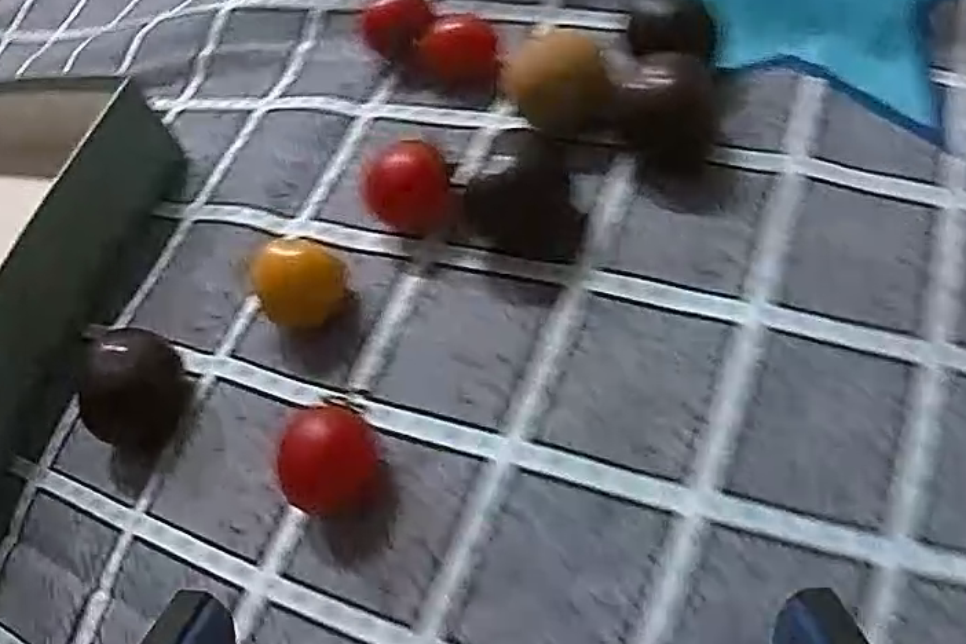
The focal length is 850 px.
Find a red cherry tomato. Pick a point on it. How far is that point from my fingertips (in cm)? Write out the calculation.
Where the fingertips would meet: at (507, 617), depth ≈ 12.9 cm
Red cherry tomato: at (326, 452), depth ≈ 16.3 cm
Forward = object depth - fingertip depth = 16.3 - 12.9 = 3.4 cm
Right of the fingertips ≈ -3.5 cm
Down from the fingertips ≈ -2.3 cm
Total distance = sqrt(forward^2 + right^2 + down^2) = sqrt(3.4^2 + (-3.5)^2 + (-2.3)^2) = 5.4 cm
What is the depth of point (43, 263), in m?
0.201
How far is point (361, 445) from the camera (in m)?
0.166
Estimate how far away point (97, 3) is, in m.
0.319
